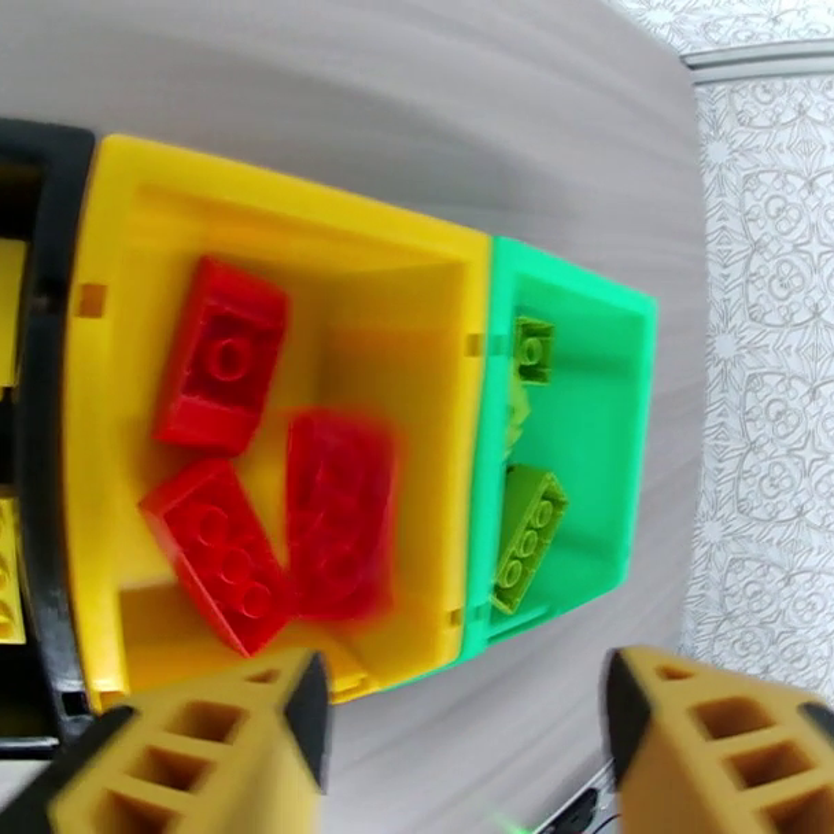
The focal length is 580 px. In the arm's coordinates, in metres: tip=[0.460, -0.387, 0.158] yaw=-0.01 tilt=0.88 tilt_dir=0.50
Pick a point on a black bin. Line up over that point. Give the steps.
Black bin: at (54, 549)
Going straight down, the gripper lands at: (198, 534)
Error right in the picture ≈ -0.053 m
Error up in the picture ≈ 0.018 m, after correcting for the viewing angle (in raw pixels, the point is below the landing spot)
Picture right, in the arm's axes = (cos(yaw), sin(yaw)) = (cos(-0.01), sin(-0.01)) = (1.000, -0.010)
Picture up, in the arm's axes = (-sin(yaw), cos(yaw)) = (0.010, 1.000)
Move = error right × picture right + error up × picture up = -0.053 × (1.000, -0.010) + 0.018 × (0.010, 1.000) = (-0.053, 0.019) m
New position = tip + move = (0.460, -0.387) + (-0.053, 0.019) = (0.407, -0.368) m
Length of the move = √((-0.053)² + 0.019²) = 0.056 m
Lined up before the move (within 0.02 m)? 0.056 ≥ 0.02, so no
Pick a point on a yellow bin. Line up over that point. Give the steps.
Yellow bin: at (294, 192)
Going straight down, the gripper lands at: (198, 534)
Error right in the picture ≈ 0.005 m
Error up in the picture ≈ 0.093 m
Picture right, in the arm's axes = (cos(yaw), sin(yaw)) = (cos(-0.01), sin(-0.01)) = (1.000, -0.010)
Picture up, in the arm's axes = (-sin(yaw), cos(yaw)) = (0.010, 1.000)
Move = error right × picture right + error up × picture up = 0.005 × (1.000, -0.010) + 0.093 × (0.010, 1.000) = (0.006, 0.093) m
New position = tip + move = (0.460, -0.387) + (0.006, 0.093) = (0.466, -0.294) m
Length of the move = √(0.006² + 0.093²) = 0.093 m
Lined up before the move (within 0.02 m)? 0.093 ≥ 0.02, so no
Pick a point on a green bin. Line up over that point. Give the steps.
Green bin: at (596, 410)
Going straight down, the gripper lands at: (198, 534)
Error right in the picture ≈ 0.183 m
Error up in the picture ≈ 0.029 m
Picture right, in the arm's axes = (cos(yaw), sin(yaw)) = (cos(-0.01), sin(-0.01)) = (1.000, -0.010)
Picture up, in the arm's axes = (-sin(yaw), cos(yaw)) = (0.010, 1.000)
Move = error right × picture right + error up × picture up = 0.183 × (1.000, -0.010) + 0.029 × (0.010, 1.000) = (0.183, 0.027) m
New position = tip + move = (0.460, -0.387) + (0.183, 0.027) = (0.643, -0.360) m
Length of the move = √(0.183² + 0.027²) = 0.185 m
Lined up before the move (within 0.02 m)? 0.185 ≥ 0.02, so no
